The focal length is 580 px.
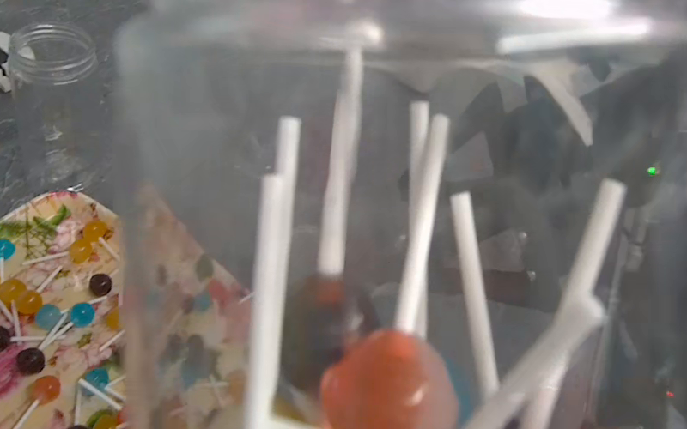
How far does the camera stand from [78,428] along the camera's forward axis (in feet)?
1.181

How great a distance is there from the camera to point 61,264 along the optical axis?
43.0 centimetres

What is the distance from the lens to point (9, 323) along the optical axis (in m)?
0.394

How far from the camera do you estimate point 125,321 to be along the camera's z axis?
1.315 feet

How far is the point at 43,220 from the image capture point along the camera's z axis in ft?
1.480

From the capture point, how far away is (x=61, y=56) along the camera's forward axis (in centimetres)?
41.7

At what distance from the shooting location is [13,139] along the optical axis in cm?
51.3
